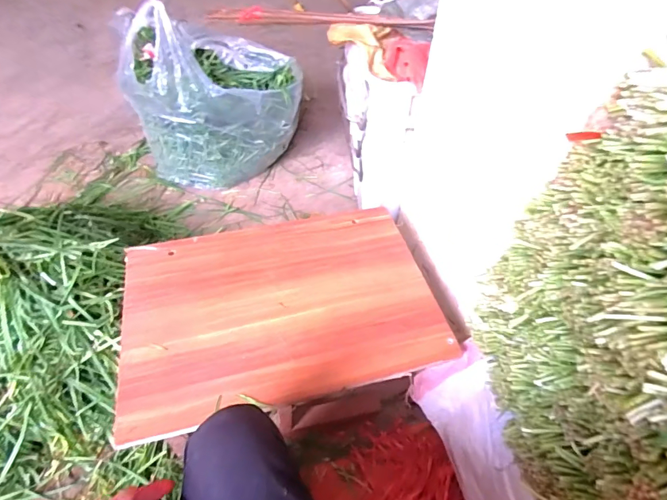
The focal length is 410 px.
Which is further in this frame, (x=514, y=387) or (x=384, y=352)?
(x=384, y=352)

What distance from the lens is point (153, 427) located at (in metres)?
0.591

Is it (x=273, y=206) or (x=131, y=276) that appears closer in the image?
(x=131, y=276)

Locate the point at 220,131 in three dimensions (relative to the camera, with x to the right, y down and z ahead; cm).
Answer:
(-33.1, -34.9, 121.0)

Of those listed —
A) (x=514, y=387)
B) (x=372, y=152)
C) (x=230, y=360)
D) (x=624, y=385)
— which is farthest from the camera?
(x=372, y=152)

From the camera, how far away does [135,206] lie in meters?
1.322

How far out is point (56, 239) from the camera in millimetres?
890

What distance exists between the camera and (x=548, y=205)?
1.695ft

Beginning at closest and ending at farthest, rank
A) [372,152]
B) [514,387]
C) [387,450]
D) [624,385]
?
[624,385] < [514,387] < [387,450] < [372,152]

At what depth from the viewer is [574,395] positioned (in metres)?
0.483

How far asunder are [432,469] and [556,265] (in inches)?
20.47

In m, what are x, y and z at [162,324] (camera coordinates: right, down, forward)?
(-0.298, 0.128, 0.720)

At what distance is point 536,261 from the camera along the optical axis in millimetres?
528

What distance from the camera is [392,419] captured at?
88.7 cm

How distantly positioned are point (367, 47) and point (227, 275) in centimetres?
61.4

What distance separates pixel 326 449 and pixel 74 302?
1.932ft

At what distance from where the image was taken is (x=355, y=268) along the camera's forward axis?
79.5 cm

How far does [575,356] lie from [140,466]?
2.609 feet

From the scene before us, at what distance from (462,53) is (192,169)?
917 millimetres

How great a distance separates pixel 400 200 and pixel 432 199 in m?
0.083

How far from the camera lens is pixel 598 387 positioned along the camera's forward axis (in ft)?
1.440

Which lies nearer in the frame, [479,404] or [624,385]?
[624,385]

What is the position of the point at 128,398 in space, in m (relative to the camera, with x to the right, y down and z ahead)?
(-0.303, 0.219, 0.614)
